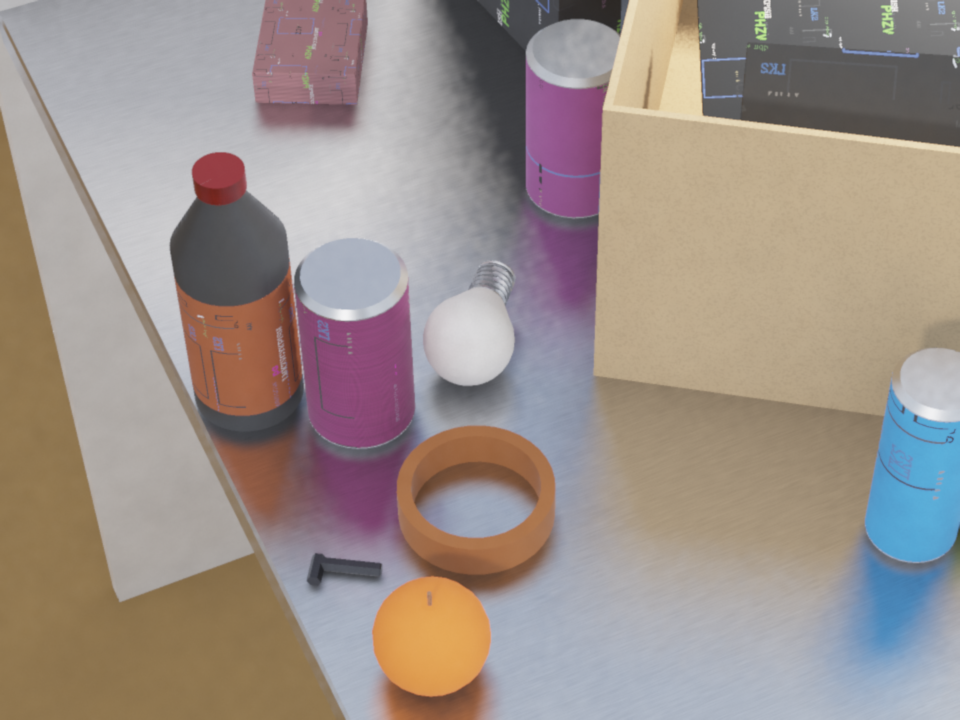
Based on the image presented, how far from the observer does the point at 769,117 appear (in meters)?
1.255

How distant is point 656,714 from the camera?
3.955 feet

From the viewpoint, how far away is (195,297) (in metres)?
1.265

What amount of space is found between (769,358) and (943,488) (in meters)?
0.156

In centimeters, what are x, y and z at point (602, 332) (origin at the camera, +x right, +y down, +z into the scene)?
(7.5, -1.7, 134.2)

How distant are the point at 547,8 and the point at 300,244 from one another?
0.244 m

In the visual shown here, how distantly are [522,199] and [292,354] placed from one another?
0.234 meters

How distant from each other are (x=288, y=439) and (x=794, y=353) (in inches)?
12.24

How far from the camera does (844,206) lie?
1226 mm

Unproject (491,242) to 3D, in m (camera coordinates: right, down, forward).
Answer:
(0.008, -0.078, 1.452)

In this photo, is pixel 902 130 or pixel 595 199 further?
pixel 595 199

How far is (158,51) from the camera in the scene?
1.587m

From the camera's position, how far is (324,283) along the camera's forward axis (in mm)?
1259

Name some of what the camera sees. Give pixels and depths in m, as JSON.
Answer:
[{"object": "box", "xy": [310, 52], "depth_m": 1.541}, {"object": "bottle", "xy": [236, 301], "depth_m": 1.261}]

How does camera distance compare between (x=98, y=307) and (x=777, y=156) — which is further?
(x=98, y=307)

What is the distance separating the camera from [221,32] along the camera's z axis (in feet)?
5.252

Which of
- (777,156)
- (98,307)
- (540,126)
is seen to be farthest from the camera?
(98,307)

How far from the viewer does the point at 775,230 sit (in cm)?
125.0
